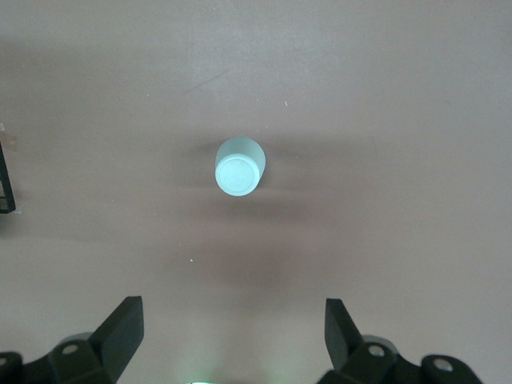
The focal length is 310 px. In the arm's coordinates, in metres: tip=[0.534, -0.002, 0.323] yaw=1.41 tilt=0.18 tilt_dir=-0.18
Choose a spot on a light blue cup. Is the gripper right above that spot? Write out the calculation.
Light blue cup: at (241, 160)
Spot straight below the gripper: (248, 185)
Gap right in the picture ≈ -0.008 m
Gap up in the picture ≈ 0.032 m
Picture right, in the arm's axes = (cos(yaw), sin(yaw)) = (cos(1.41), sin(1.41)) = (0.160, 0.987)
Picture up, in the arm's axes = (-sin(yaw), cos(yaw)) = (-0.987, 0.160)
Move = gap right * picture right + gap up * picture up = -0.008 * (0.160, 0.987) + 0.032 * (-0.987, 0.160) = (-0.033, -0.003) m
Goal = tip + move = (0.534, -0.002) + (-0.033, -0.003) = (0.501, -0.005) m
Distance to move = sqrt((-0.033)^2 + (-0.003)^2) = 0.033 m
Lined up (within 0.02 m)? 0.033 >= 0.02, so no
